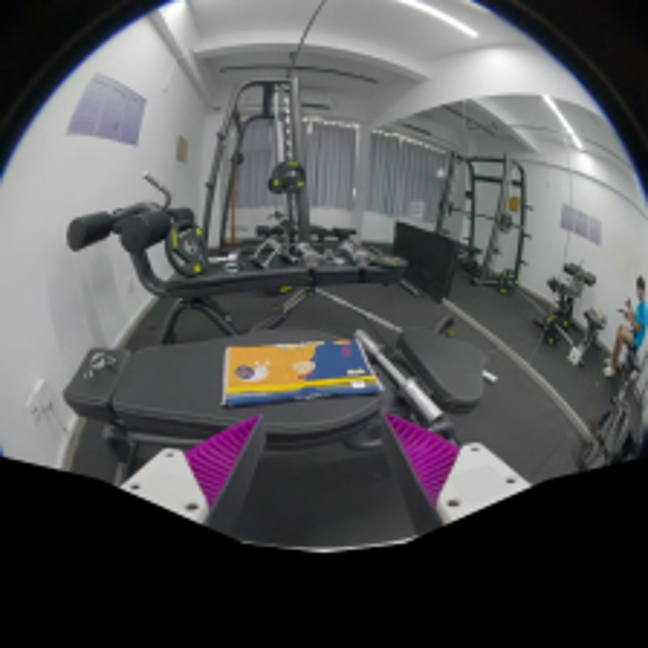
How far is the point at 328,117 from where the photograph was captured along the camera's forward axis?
11.664 feet

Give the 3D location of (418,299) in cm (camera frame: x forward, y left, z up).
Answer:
(263.2, -102.4, 25.8)

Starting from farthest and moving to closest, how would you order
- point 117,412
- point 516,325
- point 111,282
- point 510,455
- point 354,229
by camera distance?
1. point 354,229
2. point 516,325
3. point 111,282
4. point 510,455
5. point 117,412

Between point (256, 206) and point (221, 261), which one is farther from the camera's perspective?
point (256, 206)

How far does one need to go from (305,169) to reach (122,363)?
7.317 feet

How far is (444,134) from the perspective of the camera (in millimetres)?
3929

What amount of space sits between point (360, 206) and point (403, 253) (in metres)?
2.245

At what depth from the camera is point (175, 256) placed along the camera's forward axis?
89.4cm

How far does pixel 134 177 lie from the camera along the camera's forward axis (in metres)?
1.292

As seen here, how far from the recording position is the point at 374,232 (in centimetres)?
530.9

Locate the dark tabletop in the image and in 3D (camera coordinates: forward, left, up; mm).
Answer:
[160,391], at (482, 380, -160)

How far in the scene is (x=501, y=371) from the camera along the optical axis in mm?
1569

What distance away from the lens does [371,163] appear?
448.0cm

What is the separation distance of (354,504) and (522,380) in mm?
1605

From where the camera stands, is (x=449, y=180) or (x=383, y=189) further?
(x=383, y=189)

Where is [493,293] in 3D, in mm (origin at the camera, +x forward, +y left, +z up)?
(3207, -2566, 447)

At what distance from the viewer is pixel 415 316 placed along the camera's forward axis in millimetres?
2238

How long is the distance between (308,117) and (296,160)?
2.687 meters
